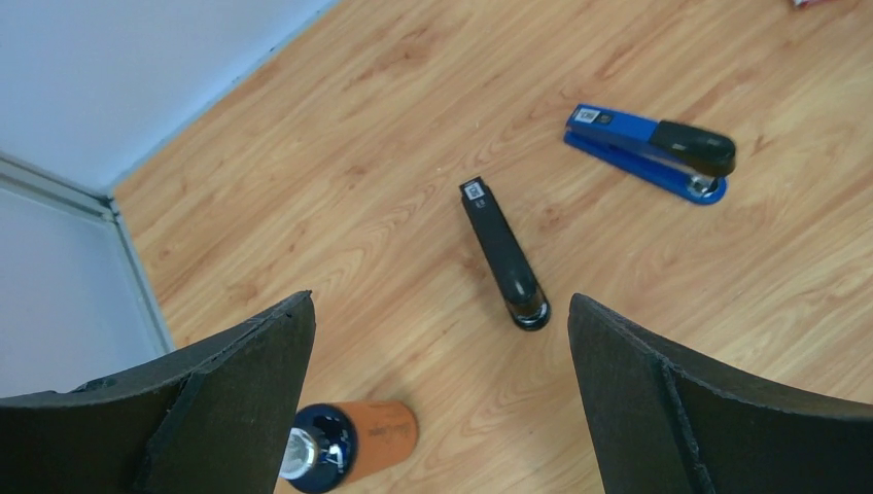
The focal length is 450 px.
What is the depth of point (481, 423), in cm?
39.2
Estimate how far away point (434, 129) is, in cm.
49.8
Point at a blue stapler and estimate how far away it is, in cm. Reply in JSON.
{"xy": [651, 152], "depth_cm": 38.1}
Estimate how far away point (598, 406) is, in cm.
12.0
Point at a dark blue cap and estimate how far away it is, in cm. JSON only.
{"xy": [332, 436], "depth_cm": 28.2}
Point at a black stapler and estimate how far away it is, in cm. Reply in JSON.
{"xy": [502, 252], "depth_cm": 36.9}
